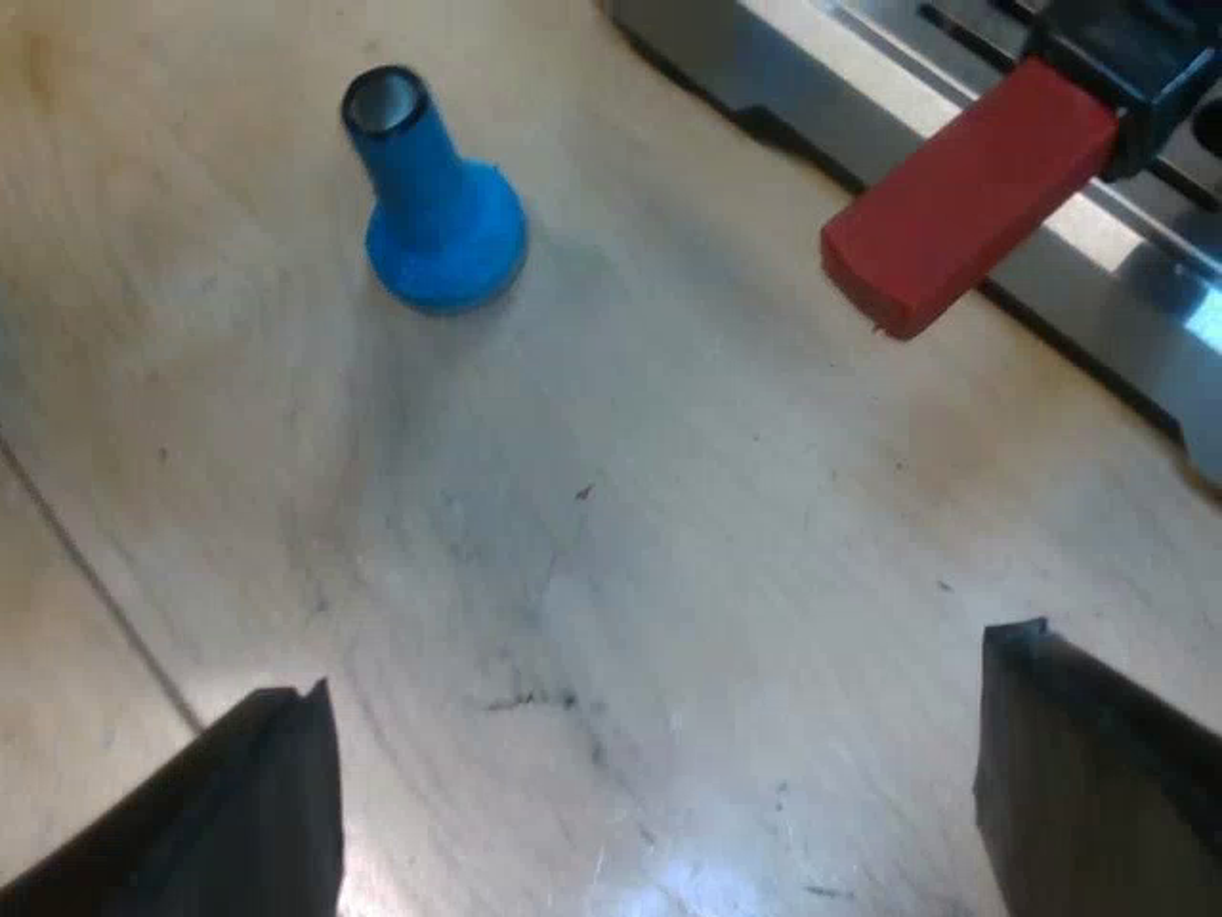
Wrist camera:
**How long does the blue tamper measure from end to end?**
7.2 cm

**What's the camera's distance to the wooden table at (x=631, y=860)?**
30.1 cm

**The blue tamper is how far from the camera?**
34.0 cm

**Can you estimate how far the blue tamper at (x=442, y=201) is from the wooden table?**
19.1 cm

